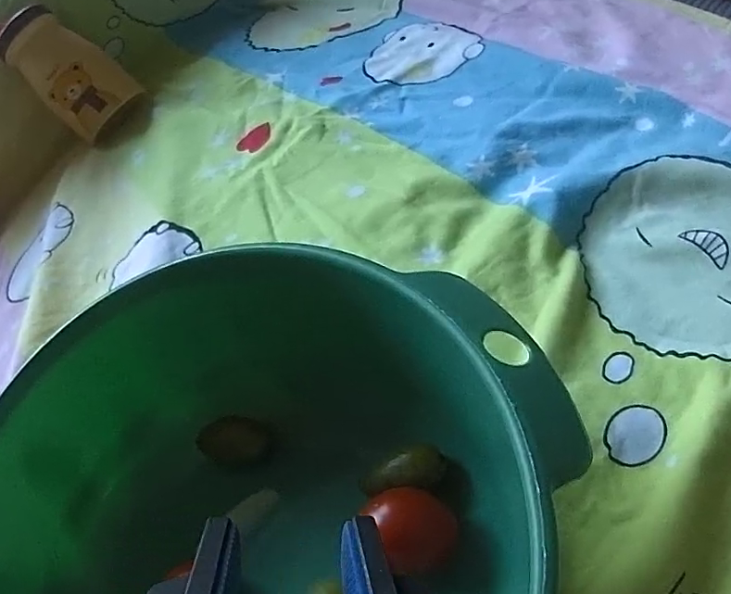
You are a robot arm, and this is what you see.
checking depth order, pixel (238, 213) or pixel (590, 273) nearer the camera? pixel (590, 273)
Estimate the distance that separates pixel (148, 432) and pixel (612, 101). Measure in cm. 28cm
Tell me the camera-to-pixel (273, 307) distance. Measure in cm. 19cm
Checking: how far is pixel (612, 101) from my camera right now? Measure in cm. 28cm
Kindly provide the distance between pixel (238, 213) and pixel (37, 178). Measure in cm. 27cm
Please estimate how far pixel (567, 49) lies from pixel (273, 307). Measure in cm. 26cm
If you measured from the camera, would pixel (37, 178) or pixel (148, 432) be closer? pixel (148, 432)
